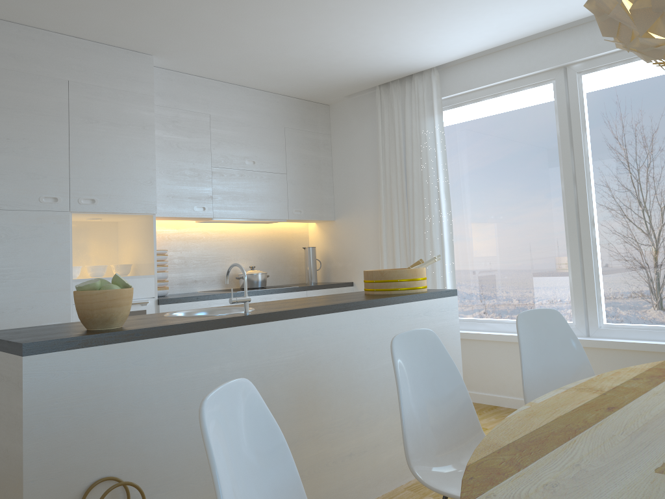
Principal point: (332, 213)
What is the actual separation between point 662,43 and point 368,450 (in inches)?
85.1

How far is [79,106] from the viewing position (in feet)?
12.3

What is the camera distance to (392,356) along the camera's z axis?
1880 millimetres

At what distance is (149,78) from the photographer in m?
4.13

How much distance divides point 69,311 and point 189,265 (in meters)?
1.38

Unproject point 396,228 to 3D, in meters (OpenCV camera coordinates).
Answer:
(0.55, 0.13, 4.98)

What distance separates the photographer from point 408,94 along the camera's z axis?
496 cm

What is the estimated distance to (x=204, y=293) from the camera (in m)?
4.59

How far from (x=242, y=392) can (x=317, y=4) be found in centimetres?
275

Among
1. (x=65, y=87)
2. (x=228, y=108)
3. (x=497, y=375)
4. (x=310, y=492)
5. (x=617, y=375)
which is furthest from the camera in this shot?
(x=228, y=108)

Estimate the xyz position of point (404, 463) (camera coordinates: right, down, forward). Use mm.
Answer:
(369, 1287, 2955)

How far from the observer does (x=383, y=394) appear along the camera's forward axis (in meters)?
2.89

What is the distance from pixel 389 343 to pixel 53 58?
9.00 feet

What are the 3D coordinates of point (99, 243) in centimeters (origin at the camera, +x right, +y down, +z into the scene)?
(-176, 23, 434)

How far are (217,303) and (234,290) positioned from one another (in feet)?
1.16

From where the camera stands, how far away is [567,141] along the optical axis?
410cm

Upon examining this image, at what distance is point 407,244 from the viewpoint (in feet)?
16.0

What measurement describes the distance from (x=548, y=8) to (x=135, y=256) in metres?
3.32

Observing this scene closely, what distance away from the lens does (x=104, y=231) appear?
438 centimetres

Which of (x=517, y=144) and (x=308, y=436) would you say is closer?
(x=308, y=436)

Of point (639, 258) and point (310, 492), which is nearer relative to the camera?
point (310, 492)

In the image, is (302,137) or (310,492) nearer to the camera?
(310,492)

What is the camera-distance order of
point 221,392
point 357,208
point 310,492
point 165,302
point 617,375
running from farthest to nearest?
1. point 357,208
2. point 165,302
3. point 310,492
4. point 617,375
5. point 221,392
